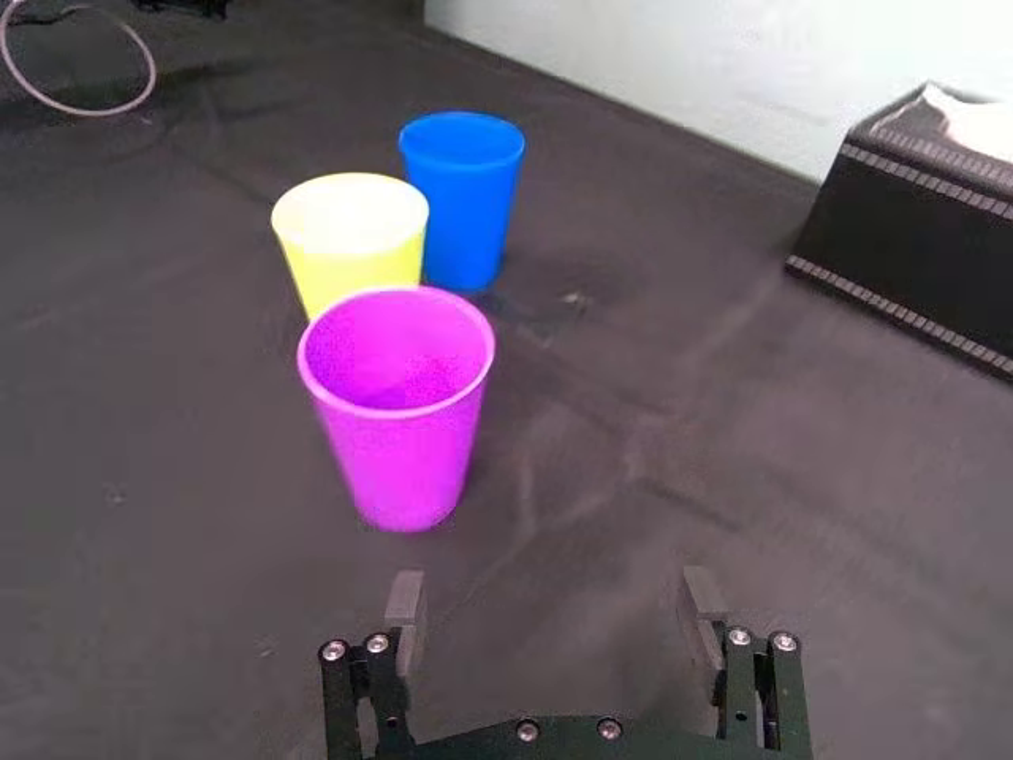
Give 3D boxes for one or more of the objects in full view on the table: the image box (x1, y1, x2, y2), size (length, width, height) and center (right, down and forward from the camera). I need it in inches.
purple cup: [298, 287, 495, 532]; [2.5, 2.4, 3.2]; [-1.5, 0.7, 9.5] in

